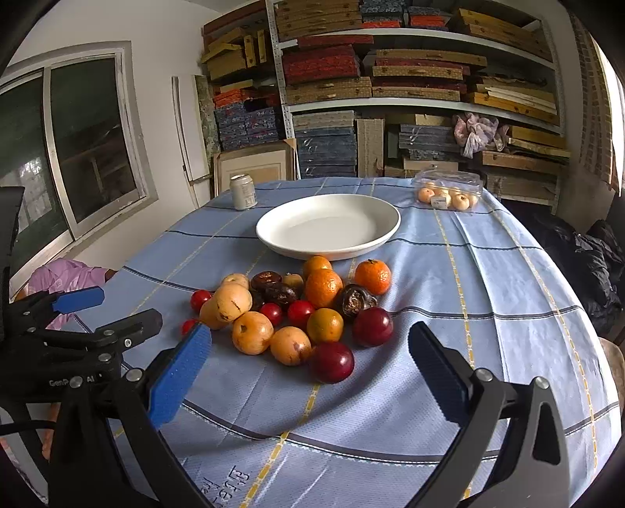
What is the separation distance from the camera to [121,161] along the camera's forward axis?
1046 mm

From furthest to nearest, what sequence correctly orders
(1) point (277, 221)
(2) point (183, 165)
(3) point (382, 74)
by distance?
(2) point (183, 165), (3) point (382, 74), (1) point (277, 221)

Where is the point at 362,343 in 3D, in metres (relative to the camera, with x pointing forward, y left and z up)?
(0.217, -0.051, -0.083)

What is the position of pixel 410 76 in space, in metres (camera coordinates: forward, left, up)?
(0.974, -0.574, 1.018)

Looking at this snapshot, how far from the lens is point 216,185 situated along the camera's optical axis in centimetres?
161.3

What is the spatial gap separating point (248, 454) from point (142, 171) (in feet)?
5.29

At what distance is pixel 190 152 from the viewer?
1429mm

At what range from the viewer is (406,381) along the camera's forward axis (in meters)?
0.18

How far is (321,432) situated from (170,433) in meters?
0.14

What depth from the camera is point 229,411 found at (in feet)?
0.58

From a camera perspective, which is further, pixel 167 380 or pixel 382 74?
pixel 382 74

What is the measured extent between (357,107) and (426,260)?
1336 millimetres

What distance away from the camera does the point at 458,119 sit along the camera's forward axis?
1.05m

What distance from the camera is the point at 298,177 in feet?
5.04

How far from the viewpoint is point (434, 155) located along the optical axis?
1.18 m

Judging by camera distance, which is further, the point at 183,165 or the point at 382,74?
the point at 183,165

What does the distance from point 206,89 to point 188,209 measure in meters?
0.95
